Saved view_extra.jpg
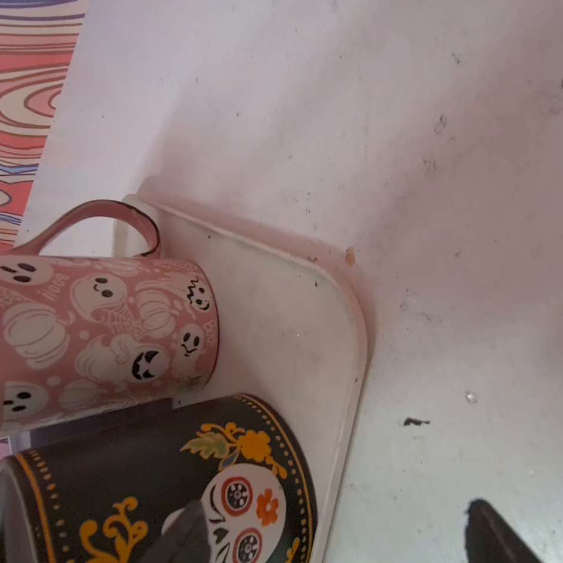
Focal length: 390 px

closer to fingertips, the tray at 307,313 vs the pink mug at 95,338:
The tray
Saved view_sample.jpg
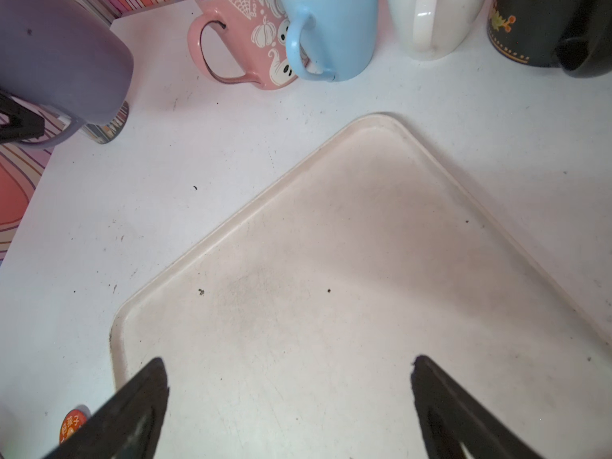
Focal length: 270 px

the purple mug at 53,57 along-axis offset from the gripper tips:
17.4 cm
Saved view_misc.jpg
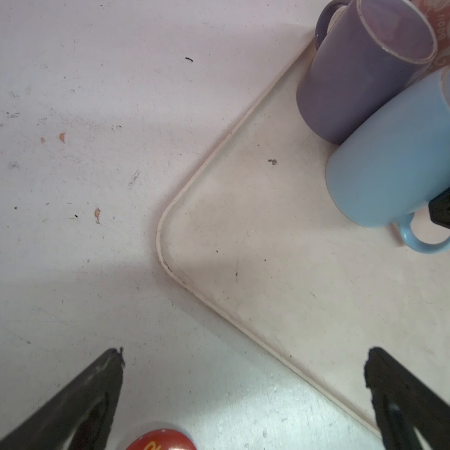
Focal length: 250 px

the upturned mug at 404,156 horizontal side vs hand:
Right
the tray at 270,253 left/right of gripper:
Right
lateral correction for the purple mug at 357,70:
9.2 cm right
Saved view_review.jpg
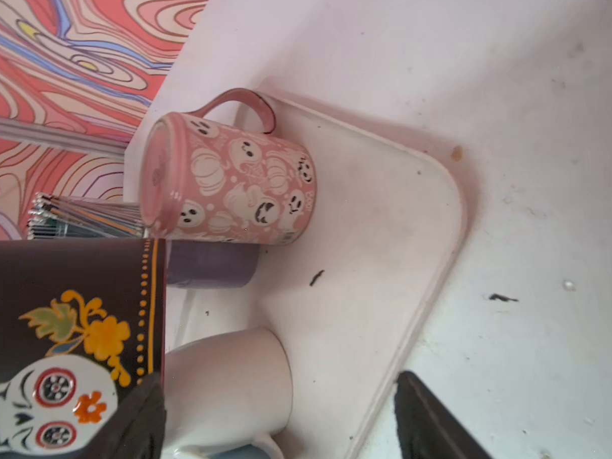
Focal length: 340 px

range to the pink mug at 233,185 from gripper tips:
14.8 cm
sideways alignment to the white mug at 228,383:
3.1 cm left
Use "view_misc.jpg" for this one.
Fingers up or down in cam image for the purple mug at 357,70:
Up
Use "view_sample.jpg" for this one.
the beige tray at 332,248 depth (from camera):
24.4 cm
